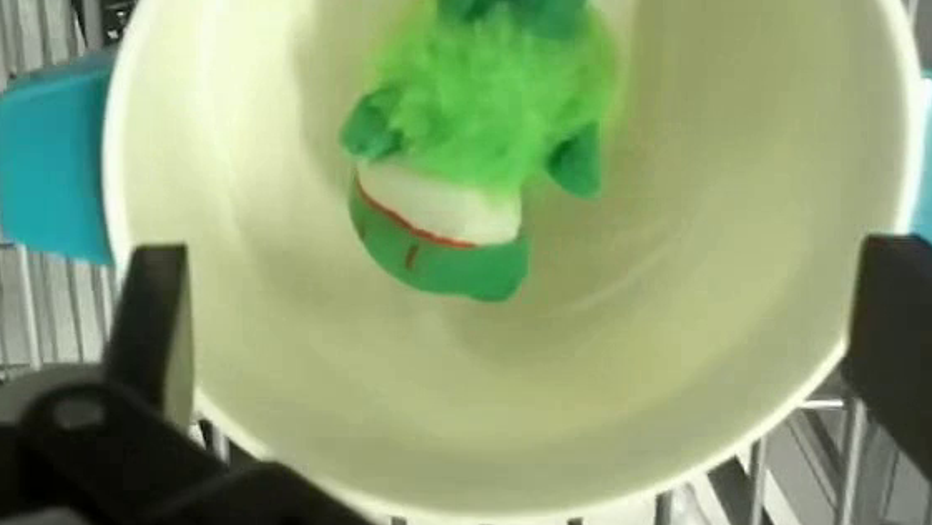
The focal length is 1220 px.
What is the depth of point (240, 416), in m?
0.210
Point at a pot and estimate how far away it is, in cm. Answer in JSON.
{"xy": [577, 441], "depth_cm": 21.9}
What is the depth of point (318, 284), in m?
0.240
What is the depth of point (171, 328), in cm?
13.4
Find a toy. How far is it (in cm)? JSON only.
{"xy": [490, 108], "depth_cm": 21.4}
